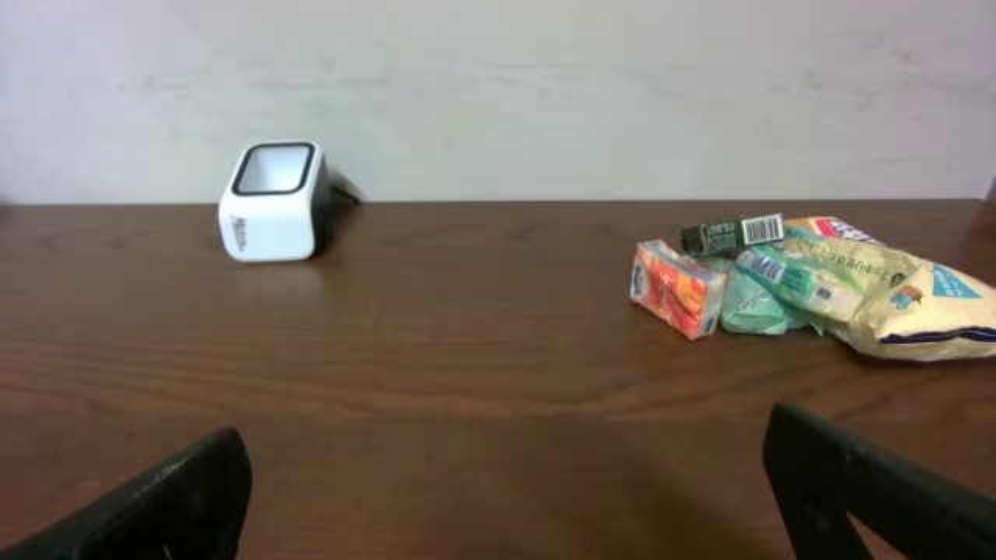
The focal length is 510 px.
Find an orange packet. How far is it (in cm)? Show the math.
Position in the image: (679, 291)
Edges: (632, 267), (719, 312)
Apparent size = sqrt((719 - 632)^2 + (312 - 267)^2) = 98 px
Physical size ≈ 7.3 cm
Distance from the camera = focal length * physical size / apparent size = 510 * 7.3 / 98 = 38.0 cm
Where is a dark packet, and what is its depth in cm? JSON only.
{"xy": [732, 234], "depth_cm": 39.2}
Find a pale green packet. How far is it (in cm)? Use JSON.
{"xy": [780, 296], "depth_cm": 36.2}
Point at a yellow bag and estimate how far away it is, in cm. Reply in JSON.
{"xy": [912, 304], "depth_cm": 30.7}
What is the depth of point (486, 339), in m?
0.388
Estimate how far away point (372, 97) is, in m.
0.562
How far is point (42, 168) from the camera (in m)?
0.625
